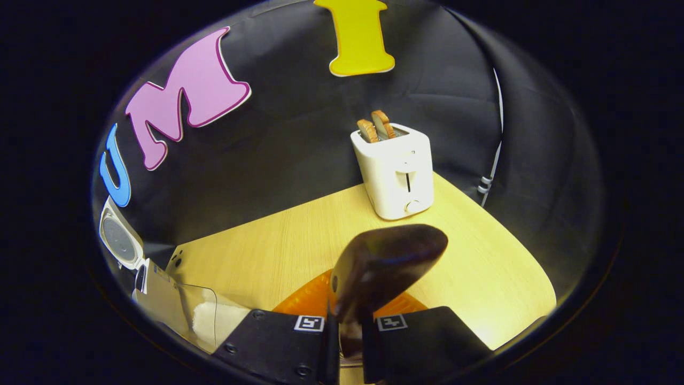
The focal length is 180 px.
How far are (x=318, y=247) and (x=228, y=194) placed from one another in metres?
0.298

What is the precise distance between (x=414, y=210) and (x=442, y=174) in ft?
0.851

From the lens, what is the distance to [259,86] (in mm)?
232

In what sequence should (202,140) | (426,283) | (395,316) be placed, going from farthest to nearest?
(202,140) → (426,283) → (395,316)

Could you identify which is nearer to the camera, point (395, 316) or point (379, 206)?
point (395, 316)

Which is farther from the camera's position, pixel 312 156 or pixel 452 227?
pixel 312 156

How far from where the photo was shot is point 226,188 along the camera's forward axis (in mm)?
384

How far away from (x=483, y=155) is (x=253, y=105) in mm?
611

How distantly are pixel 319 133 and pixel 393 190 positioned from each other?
218mm

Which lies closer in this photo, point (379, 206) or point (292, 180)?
point (379, 206)

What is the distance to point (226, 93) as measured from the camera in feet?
0.675

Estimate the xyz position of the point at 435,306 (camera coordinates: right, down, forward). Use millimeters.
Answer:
(129, 173, 168)

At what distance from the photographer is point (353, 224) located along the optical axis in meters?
0.368

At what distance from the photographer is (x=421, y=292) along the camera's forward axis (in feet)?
0.640

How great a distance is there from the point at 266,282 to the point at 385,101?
0.522 metres

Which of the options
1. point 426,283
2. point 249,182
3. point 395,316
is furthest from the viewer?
point 249,182

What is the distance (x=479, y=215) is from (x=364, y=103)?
36.3 centimetres

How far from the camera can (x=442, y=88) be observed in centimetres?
28.2

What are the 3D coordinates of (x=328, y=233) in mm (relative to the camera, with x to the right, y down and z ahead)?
(-33, 90, 369)

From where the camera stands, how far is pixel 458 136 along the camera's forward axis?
36.4cm

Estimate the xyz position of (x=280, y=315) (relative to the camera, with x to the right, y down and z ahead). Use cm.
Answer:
(-3.3, 7.0, 6.5)

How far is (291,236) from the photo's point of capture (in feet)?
1.290

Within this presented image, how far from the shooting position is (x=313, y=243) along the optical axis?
35.5 centimetres
